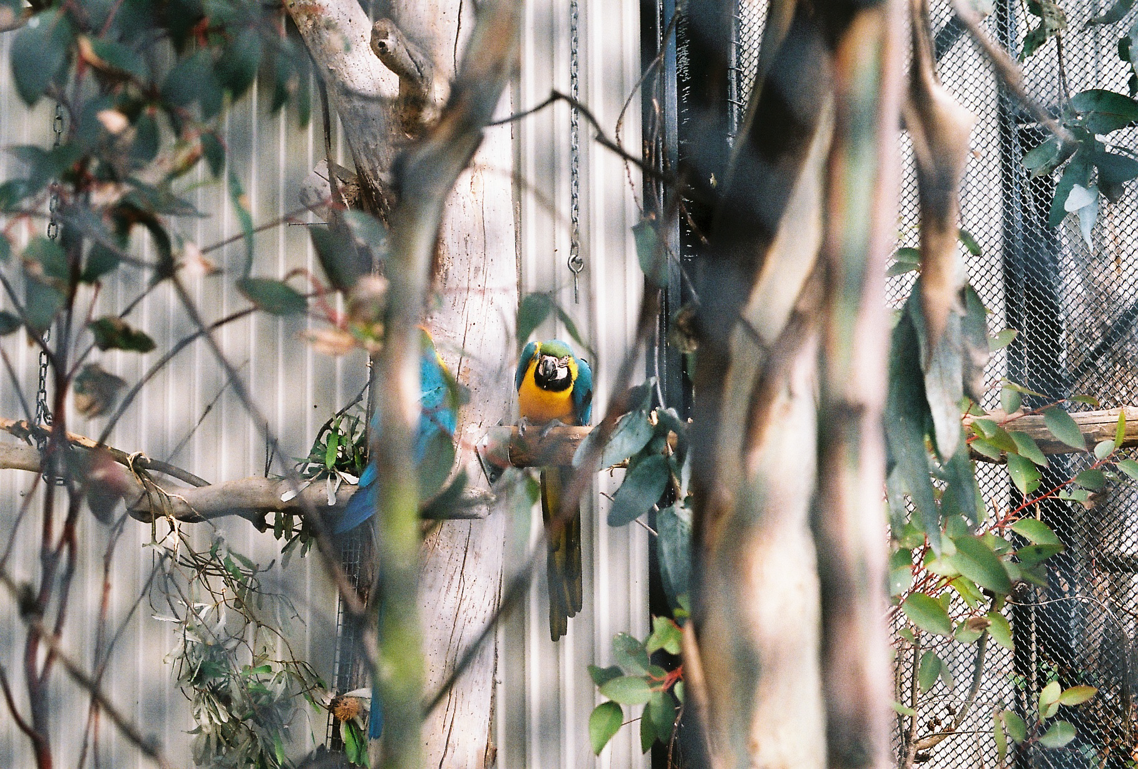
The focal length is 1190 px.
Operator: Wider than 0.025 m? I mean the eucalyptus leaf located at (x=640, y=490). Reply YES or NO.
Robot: YES
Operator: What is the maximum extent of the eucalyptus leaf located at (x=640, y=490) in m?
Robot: 0.1
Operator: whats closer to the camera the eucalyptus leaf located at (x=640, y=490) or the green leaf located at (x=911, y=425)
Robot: green leaf
